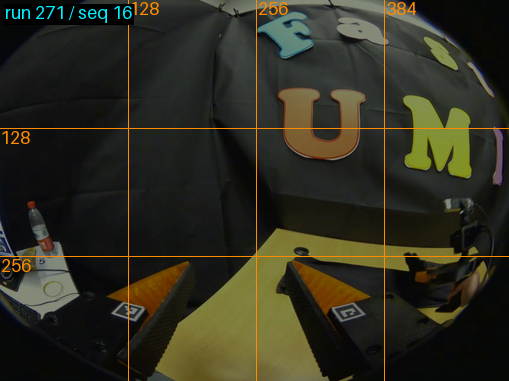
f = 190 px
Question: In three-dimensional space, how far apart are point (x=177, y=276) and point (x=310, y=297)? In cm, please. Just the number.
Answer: 9.2

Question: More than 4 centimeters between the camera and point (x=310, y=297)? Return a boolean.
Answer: True

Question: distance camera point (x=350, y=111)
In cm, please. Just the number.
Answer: 51.5

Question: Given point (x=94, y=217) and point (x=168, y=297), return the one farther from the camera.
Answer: point (x=94, y=217)

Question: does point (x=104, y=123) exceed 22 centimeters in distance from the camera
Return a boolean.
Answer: True

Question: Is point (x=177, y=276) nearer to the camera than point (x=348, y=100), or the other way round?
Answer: point (x=177, y=276)

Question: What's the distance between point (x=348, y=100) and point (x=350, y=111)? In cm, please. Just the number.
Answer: 4.5

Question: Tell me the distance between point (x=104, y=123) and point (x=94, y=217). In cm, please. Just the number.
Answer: 34.0

